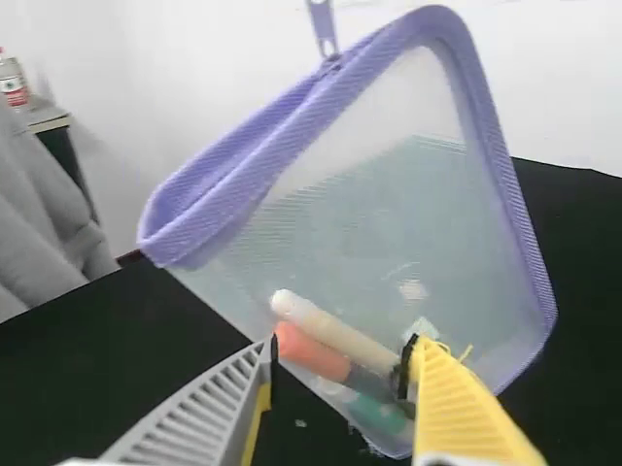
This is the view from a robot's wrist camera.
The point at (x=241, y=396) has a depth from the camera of 10.4 cm.
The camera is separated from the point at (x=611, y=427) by 28.0 cm.
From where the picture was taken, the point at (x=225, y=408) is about 10.0 cm away.
